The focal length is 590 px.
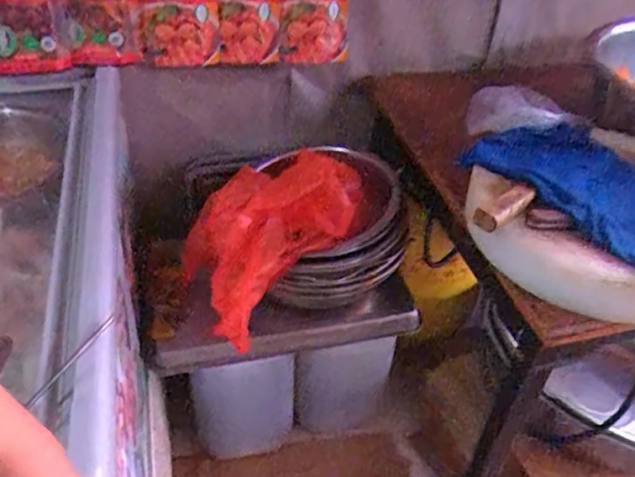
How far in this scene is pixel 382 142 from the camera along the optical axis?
1.676m

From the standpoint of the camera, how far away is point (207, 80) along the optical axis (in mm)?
1414

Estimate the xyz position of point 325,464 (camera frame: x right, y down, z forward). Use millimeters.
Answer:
(19, 541, 1416)

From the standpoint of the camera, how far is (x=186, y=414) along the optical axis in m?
1.431

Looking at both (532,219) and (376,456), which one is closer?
(532,219)

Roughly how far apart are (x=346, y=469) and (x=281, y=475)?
0.156 m

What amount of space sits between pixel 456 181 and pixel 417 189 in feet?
0.620

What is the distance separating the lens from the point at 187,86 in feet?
4.690

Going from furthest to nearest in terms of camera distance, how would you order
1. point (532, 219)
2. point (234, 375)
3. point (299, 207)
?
point (234, 375), point (299, 207), point (532, 219)

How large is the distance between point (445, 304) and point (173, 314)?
0.714 metres

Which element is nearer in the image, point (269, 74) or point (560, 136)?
point (560, 136)

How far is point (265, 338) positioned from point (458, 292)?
0.537m

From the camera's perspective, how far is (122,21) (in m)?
1.217

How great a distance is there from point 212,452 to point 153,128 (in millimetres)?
793

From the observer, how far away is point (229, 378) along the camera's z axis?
1435mm

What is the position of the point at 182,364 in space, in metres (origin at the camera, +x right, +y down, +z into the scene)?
(-0.279, 0.259, 1.225)

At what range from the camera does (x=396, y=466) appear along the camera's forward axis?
1373 millimetres

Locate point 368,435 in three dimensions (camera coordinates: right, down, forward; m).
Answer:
(0.121, 0.467, 1.407)

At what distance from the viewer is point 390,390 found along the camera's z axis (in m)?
1.424

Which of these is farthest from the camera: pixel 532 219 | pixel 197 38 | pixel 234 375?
pixel 234 375

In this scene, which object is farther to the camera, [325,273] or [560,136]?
[325,273]

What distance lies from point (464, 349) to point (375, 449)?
32.4cm

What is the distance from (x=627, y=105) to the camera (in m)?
0.967
